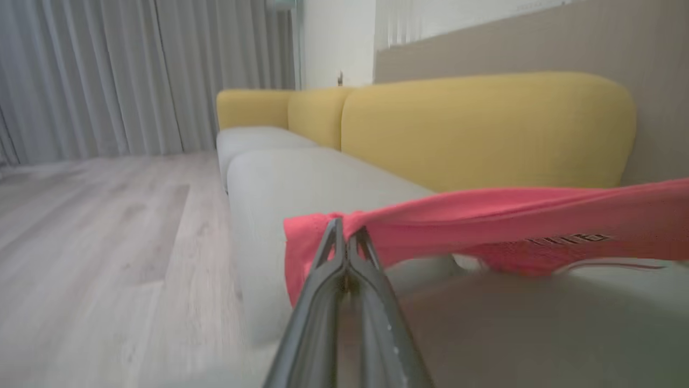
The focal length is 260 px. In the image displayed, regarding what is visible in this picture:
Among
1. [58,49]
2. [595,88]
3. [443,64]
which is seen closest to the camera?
[595,88]

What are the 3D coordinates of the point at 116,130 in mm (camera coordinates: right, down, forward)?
(-2429, -802, 2702)

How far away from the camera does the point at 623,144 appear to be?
57.8cm

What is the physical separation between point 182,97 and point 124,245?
2.38m

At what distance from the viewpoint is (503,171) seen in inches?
25.43

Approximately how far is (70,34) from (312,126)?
265.9cm

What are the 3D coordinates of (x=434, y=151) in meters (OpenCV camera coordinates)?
(0.290, -0.176, 0.852)

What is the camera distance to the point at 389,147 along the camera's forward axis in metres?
1.08

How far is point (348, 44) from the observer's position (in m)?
1.92

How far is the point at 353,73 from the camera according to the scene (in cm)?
192.3

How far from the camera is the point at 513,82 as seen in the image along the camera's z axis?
0.65m

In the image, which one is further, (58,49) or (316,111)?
(58,49)

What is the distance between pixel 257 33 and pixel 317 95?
6.234ft

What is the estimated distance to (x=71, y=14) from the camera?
2.26 metres

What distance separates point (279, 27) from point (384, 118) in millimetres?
2802

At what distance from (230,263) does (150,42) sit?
2.90 metres

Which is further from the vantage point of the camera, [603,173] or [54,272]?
[54,272]

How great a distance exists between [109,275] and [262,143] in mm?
921

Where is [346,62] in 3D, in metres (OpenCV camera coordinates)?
(0.016, -1.095, 1.989)

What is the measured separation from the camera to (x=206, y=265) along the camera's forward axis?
39.68 inches

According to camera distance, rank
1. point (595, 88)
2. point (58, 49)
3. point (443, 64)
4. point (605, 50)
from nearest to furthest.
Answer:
1. point (595, 88)
2. point (605, 50)
3. point (443, 64)
4. point (58, 49)

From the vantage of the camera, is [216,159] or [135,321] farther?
[216,159]

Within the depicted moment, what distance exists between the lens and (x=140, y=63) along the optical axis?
2.61m
